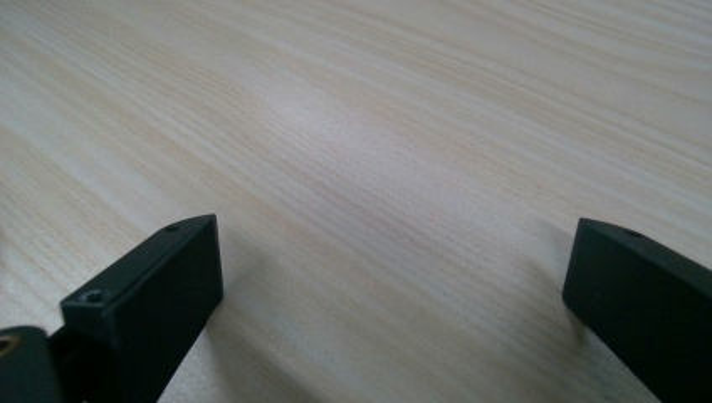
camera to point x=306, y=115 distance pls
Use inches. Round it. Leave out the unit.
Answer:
5
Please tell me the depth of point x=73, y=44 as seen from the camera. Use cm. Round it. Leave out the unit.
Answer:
14
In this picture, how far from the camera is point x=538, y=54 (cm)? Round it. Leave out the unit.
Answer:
14
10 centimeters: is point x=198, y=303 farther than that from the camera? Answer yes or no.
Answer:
no
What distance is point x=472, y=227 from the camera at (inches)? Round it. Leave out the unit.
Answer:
4
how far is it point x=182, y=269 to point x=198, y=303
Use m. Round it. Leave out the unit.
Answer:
0.01
